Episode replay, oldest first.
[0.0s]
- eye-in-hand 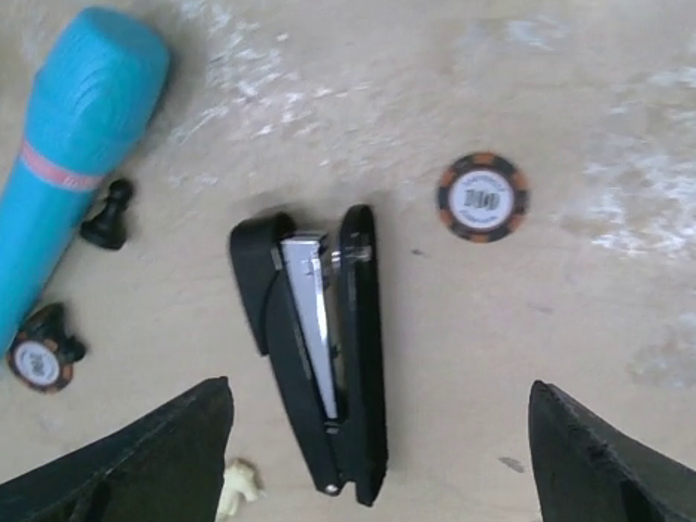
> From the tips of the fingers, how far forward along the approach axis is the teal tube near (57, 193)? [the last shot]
Around 13.5 cm forward.
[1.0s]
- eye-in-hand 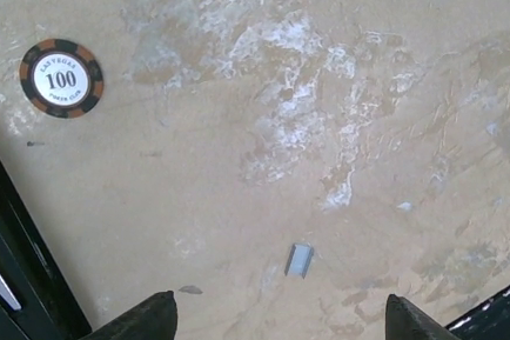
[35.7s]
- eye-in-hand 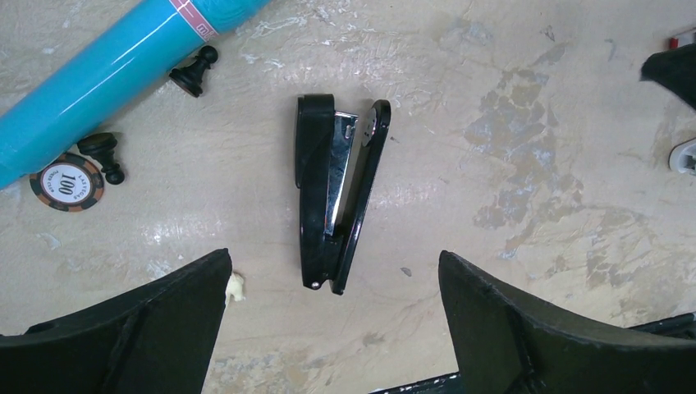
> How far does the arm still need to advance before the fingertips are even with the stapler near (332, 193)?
Still 9.5 cm.
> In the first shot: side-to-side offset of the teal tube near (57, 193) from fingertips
Roughly 14.8 cm left.
